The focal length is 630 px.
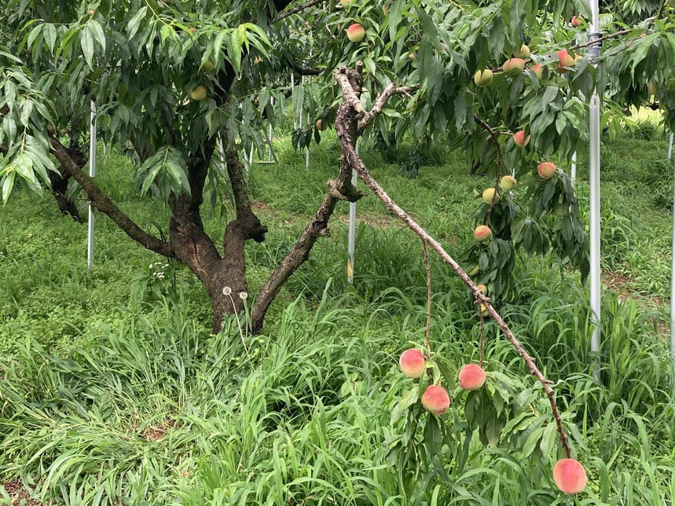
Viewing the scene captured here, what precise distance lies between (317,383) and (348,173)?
3.03 ft

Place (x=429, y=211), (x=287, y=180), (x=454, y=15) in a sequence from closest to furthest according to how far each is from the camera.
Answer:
(x=454, y=15) < (x=429, y=211) < (x=287, y=180)

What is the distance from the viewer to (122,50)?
2299 millimetres

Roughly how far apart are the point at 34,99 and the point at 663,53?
205cm

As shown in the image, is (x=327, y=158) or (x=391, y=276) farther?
(x=327, y=158)

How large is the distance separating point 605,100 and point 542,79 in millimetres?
591

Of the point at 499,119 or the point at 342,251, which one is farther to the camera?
the point at 342,251

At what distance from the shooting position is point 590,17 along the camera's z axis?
2.26 metres

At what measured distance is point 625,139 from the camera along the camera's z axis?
26.9 feet

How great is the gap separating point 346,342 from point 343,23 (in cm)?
129

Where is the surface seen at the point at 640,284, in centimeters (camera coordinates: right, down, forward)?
(184, 18, 396)

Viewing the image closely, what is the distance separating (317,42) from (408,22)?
1707mm

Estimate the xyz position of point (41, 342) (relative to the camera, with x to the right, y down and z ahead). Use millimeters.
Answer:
(-1360, 412, 2832)

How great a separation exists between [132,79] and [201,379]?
4.04 feet

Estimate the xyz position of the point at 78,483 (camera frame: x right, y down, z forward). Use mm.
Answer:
(-878, 779, 2117)

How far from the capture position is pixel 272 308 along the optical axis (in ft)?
10.6

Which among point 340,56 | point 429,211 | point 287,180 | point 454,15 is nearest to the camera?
point 454,15

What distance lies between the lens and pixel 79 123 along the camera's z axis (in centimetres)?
341

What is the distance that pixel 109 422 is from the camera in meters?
2.38

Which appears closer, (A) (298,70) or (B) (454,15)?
(B) (454,15)

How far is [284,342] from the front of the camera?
261cm

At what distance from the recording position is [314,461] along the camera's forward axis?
202cm

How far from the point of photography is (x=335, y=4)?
110 inches
